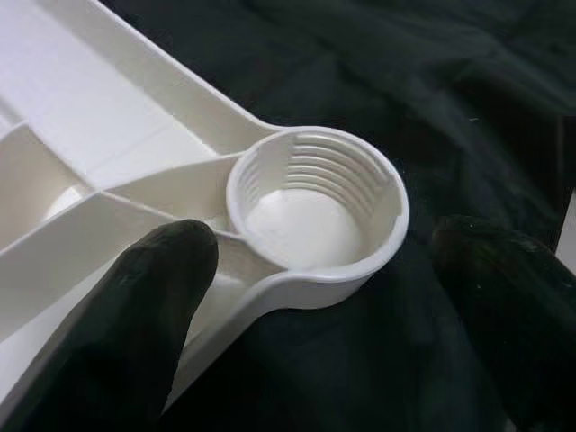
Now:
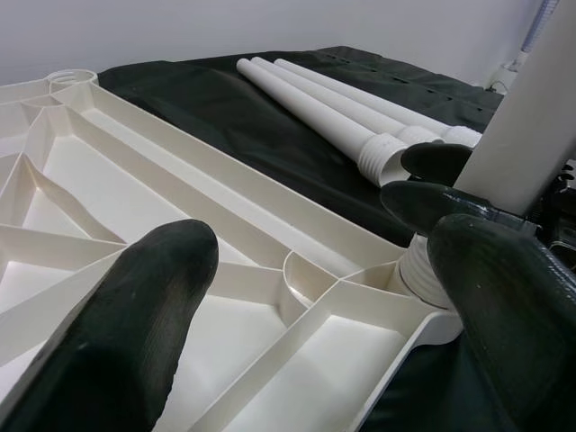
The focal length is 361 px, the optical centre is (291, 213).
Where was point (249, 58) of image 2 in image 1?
out of view
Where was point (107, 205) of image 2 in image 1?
out of view
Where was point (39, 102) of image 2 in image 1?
out of view
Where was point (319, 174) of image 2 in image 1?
out of view
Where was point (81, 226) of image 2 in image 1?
out of view
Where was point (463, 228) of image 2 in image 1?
on the gripper
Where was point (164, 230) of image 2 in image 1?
on the gripper
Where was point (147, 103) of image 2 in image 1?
out of view
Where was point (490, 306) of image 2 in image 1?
on the gripper
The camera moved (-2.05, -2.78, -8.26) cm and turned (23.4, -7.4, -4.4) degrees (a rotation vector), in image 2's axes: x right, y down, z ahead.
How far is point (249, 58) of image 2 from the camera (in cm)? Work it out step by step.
Same point in image 1: out of view, so can't triangulate
Depth by eye ~ 56.2 cm
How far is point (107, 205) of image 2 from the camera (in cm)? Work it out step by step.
Same point in image 1: out of view, so can't triangulate
Depth by eye ~ 27.3 cm
